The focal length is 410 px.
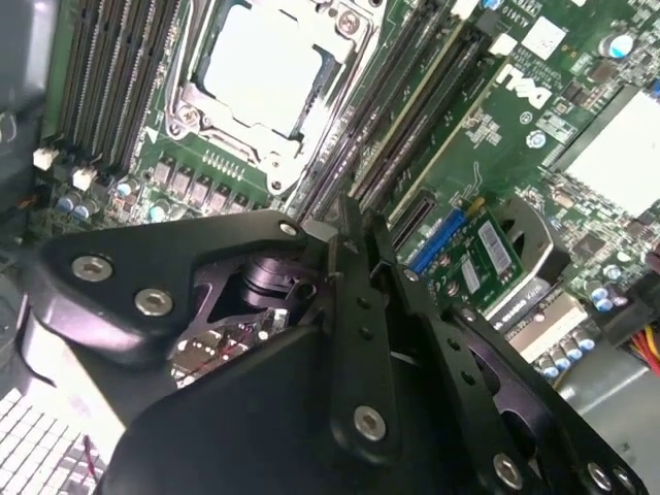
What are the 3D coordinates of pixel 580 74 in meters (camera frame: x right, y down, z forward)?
(0.106, -0.071, 0.169)

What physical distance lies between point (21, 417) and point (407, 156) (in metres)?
0.423

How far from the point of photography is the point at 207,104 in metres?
0.185

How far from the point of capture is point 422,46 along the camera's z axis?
0.551 ft

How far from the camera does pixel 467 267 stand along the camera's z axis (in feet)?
0.569

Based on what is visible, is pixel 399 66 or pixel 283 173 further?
pixel 283 173

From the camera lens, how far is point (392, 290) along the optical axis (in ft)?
0.402

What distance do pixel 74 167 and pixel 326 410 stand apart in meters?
0.196

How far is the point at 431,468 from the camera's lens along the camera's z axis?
69mm

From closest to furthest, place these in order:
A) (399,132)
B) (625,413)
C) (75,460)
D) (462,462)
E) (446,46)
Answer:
(462,462), (446,46), (399,132), (625,413), (75,460)

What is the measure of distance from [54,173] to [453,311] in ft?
0.717

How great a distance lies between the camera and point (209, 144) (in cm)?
20.2

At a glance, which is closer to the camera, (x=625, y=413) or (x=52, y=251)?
(x=52, y=251)

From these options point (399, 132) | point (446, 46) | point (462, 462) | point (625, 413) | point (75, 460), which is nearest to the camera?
point (462, 462)

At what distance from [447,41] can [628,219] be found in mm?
127

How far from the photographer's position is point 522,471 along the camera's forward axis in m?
0.068

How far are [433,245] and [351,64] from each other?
0.096 meters

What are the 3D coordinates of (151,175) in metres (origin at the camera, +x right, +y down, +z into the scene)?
(-0.093, -0.036, 0.213)

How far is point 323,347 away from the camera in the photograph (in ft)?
0.278

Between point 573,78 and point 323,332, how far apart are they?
16.0 centimetres

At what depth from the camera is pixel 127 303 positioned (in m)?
0.069

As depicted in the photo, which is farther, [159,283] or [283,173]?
[283,173]

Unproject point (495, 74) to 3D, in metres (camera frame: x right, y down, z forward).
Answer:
(0.059, -0.060, 0.144)
